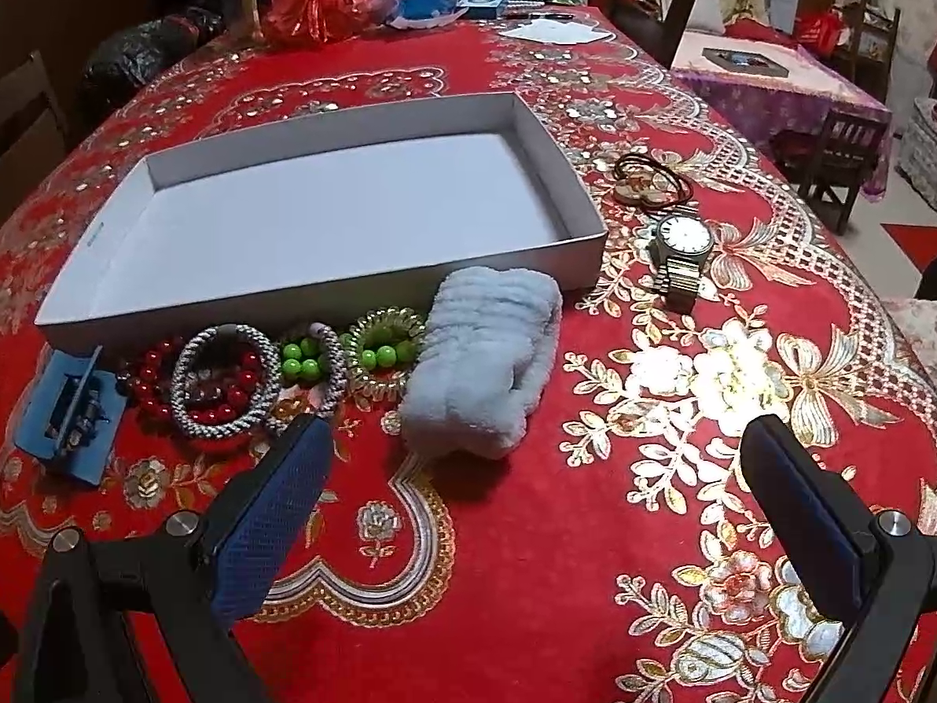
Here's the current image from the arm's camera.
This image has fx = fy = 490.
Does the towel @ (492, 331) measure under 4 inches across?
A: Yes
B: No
A
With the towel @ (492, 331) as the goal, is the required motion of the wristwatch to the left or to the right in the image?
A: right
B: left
B
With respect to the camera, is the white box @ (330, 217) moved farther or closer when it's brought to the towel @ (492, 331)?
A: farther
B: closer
B
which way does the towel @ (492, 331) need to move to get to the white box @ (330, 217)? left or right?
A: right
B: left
B
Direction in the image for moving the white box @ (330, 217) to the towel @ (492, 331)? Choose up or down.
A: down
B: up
A
